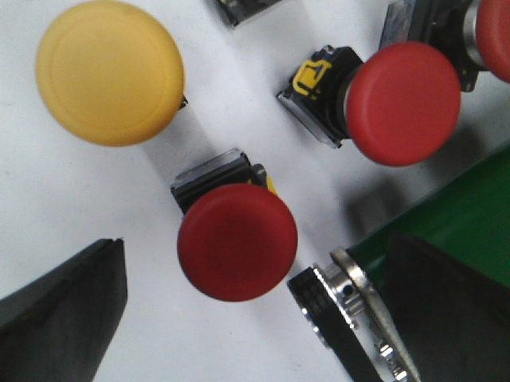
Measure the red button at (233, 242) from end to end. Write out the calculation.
Physical span ≈ 3.7 cm
Endpoints: (178, 242), (296, 242)
Apparent span = 296 − 178 = 118 px
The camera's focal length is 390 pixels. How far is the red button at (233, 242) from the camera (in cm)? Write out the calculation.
Distance from the camera = focal length × physical span / apparent span = 390 × 3.7 / 118 = 12.2 cm
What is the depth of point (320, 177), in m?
0.20
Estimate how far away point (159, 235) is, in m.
0.19
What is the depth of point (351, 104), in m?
0.12
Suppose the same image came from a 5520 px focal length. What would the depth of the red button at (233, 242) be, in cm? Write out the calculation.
Distance from the camera = focal length × physical span / apparent span = 5520 × 3.7 / 118 = 173.1 cm
